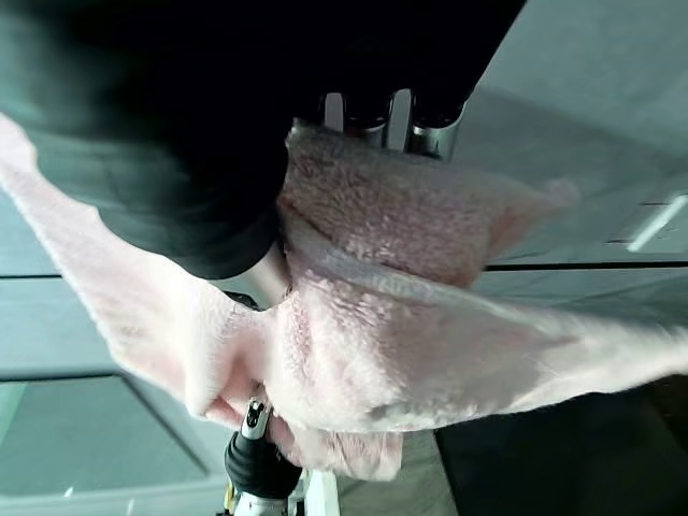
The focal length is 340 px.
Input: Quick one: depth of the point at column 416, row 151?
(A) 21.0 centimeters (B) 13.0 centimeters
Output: B
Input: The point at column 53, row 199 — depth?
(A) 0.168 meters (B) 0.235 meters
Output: A
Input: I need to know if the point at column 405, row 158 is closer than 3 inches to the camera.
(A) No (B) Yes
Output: A
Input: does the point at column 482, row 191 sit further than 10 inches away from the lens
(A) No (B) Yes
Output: A
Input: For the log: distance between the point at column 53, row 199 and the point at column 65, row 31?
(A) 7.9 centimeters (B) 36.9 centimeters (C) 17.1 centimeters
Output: C
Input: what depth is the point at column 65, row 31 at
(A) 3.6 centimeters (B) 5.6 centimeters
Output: A
